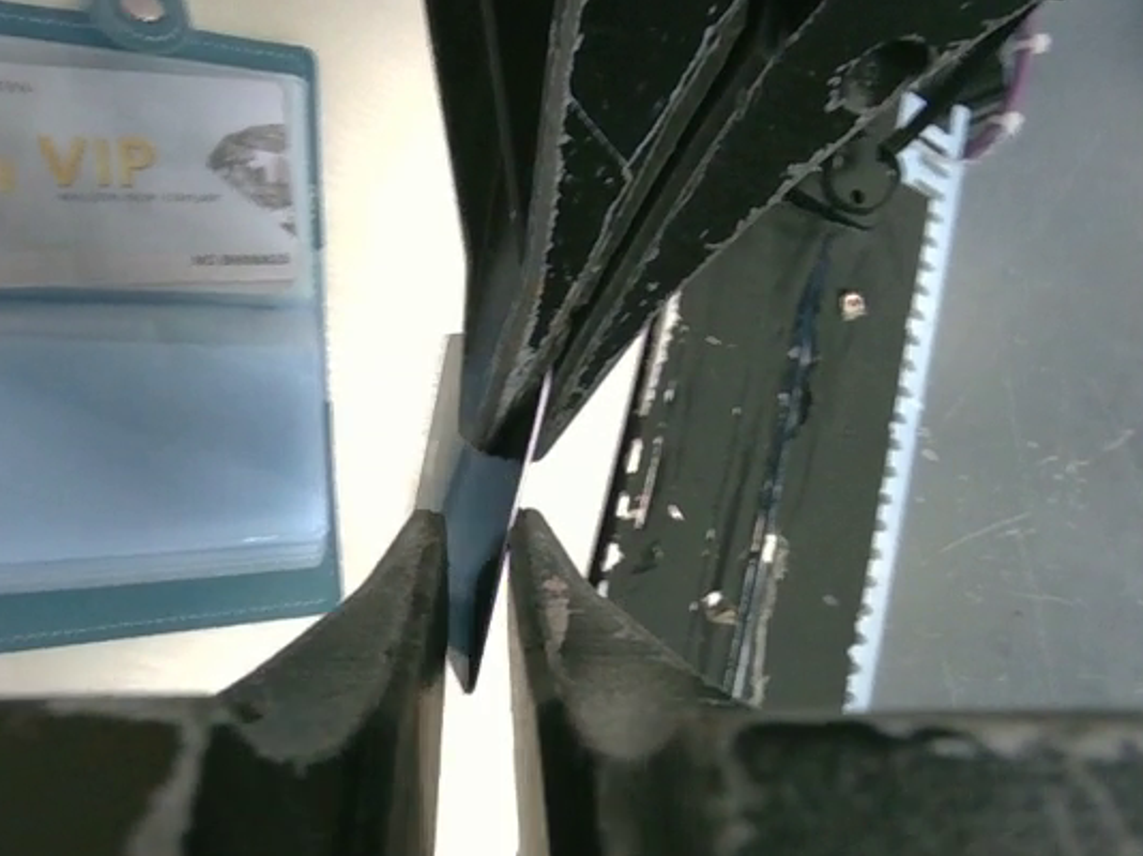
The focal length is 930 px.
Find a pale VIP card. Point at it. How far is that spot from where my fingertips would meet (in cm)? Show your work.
Where the fingertips would meet: at (475, 525), depth ≈ 14.9 cm
Pale VIP card: at (103, 180), depth ≈ 22.8 cm
Forward = object depth − fingertip depth = 22.8 − 14.9 = 7.9 cm
Right of the fingertips ≈ -9.3 cm
Down from the fingertips ≈ -7.5 cm
Distance = √(forward² + right² + down²) = √(7.9² + (-9.3)² + (-7.5)²) = 14.3 cm
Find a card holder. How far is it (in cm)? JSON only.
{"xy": [116, 471], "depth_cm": 22.4}
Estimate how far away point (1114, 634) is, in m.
0.411
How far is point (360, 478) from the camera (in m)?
0.263
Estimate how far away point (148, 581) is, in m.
0.228
